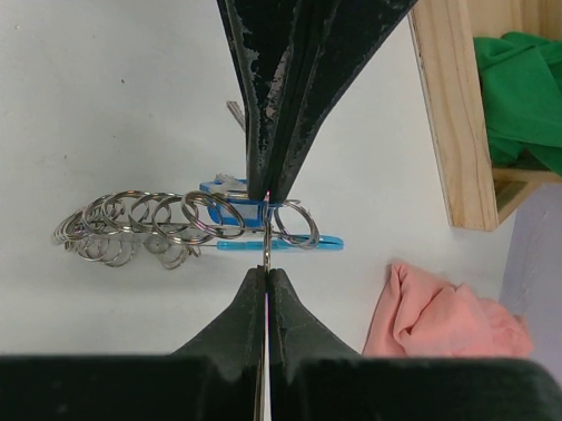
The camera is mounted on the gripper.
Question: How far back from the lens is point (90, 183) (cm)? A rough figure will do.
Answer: ~26 centimetres

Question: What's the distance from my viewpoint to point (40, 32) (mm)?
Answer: ~240 millimetres

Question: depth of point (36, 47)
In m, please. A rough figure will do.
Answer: ~0.24 metres

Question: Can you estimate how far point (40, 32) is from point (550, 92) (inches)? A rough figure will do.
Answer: ~18 inches

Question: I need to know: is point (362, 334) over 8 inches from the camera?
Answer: yes

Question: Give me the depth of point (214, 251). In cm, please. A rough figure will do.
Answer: ~32 centimetres

